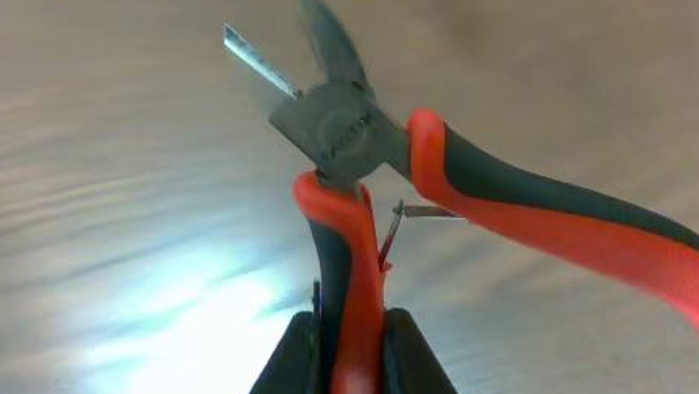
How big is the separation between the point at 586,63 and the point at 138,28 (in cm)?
20.5

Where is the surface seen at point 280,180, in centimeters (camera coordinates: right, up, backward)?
(-3.3, 0.8, -24.6)

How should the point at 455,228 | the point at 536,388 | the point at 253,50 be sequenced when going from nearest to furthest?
1. the point at 253,50
2. the point at 455,228
3. the point at 536,388

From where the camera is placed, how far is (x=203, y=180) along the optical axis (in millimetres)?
246

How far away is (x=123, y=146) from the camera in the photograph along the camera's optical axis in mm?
242

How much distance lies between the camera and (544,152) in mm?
244

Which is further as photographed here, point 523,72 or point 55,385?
point 55,385

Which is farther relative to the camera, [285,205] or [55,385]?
[55,385]

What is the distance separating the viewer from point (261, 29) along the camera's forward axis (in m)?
0.230

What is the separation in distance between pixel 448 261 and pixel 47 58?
0.211 m

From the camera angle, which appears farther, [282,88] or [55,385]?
[55,385]

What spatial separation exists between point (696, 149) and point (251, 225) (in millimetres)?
215

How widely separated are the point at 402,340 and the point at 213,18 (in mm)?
192

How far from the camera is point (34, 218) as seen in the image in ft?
0.818

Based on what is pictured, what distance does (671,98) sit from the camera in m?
0.239

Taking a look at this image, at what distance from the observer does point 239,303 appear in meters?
0.260

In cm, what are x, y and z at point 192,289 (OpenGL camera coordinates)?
(-7.7, -4.5, -25.8)

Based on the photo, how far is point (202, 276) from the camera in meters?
0.257

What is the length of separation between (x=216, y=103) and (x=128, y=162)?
0.051 metres

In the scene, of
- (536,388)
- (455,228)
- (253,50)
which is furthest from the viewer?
(536,388)

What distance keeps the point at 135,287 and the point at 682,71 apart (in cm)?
28.0

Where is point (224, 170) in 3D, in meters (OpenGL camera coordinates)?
(-0.059, 0.013, -0.245)

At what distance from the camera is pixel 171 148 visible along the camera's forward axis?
0.794 feet
